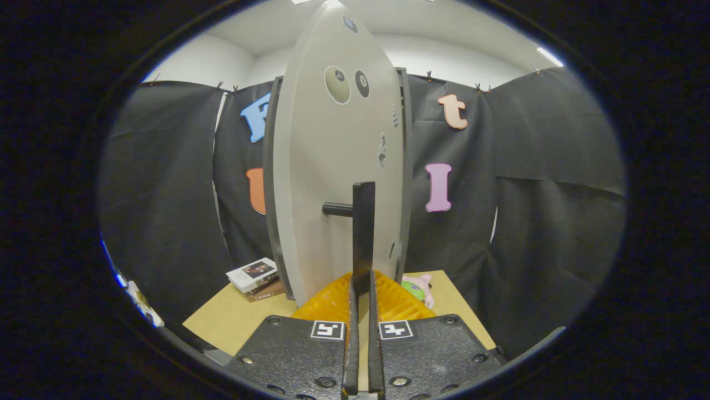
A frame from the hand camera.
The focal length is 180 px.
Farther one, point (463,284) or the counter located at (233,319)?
Point (463,284) is further away.
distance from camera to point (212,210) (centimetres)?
Roughly 85 cm.
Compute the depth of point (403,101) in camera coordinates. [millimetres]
The depth is 377 mm.
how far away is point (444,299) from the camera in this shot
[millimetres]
Roughly 669 mm.
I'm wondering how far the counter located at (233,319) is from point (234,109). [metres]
Roughly 1.40 m.
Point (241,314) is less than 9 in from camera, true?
No.
